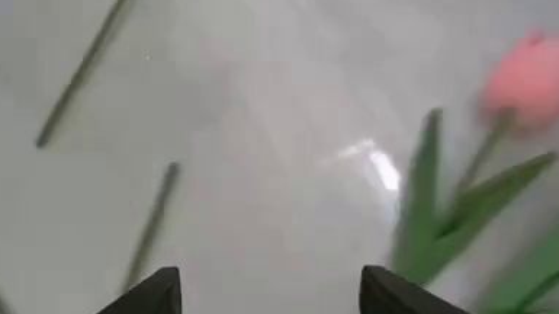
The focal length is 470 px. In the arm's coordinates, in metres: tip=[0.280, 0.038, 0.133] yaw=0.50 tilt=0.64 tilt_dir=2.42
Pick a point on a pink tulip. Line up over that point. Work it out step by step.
Pink tulip: pixel (536, 76)
Where the gripper would land: (314, 307)
Offset right in the image ≈ 0.104 m
Offset up in the image ≈ 0.099 m
Image right, in the arm's axes = (cos(yaw), sin(yaw)) = (cos(0.50), sin(0.50)) = (0.878, 0.479)
Image up, in the arm's axes = (-sin(yaw), cos(yaw)) = (-0.479, 0.878)
Move = offset right * image right + offset up * image up = 0.104 * (0.878, 0.479) + 0.099 * (-0.479, 0.878) = (0.044, 0.137) m
Target = tip + move = (0.280, 0.038) + (0.044, 0.137) = (0.324, 0.175) m
Distance to move = sqrt(0.044^2 + 0.137^2) = 0.144 m
Lined up before moving (within 0.02 m)? 0.144 >= 0.02, so no
